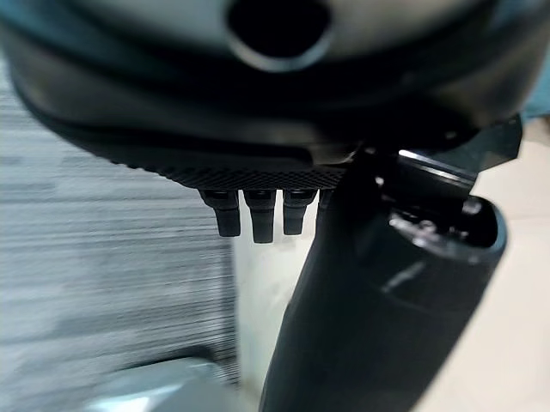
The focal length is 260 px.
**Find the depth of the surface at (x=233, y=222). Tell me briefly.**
Approximately 0.151 m.

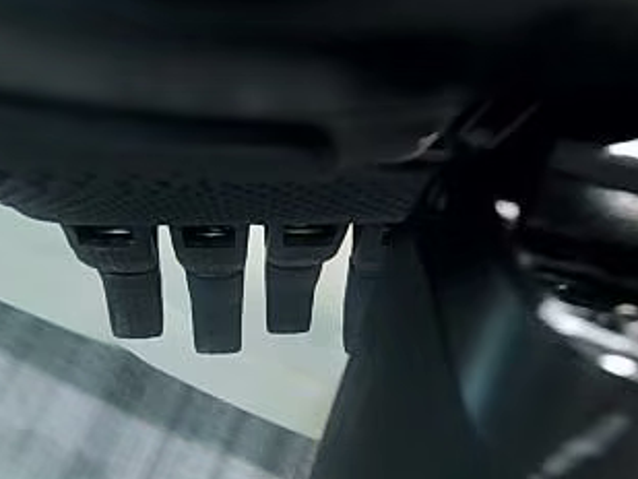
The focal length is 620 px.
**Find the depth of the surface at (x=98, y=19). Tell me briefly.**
Approximately 0.055 m.

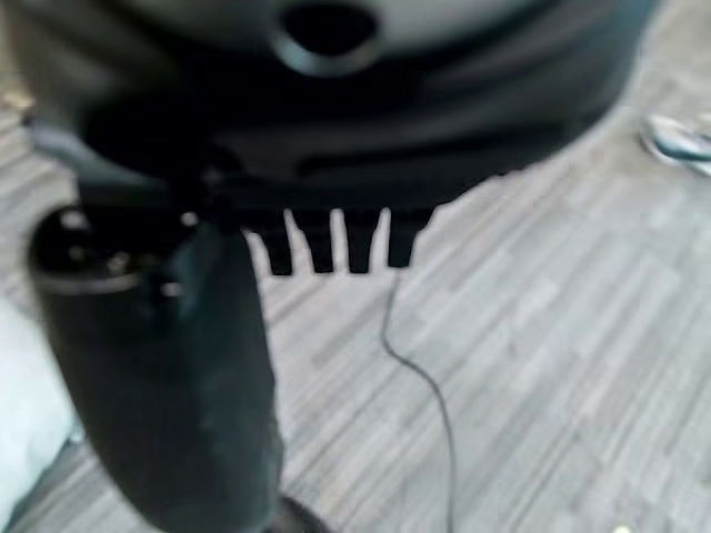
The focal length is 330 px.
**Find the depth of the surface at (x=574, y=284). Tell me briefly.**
Approximately 0.809 m.

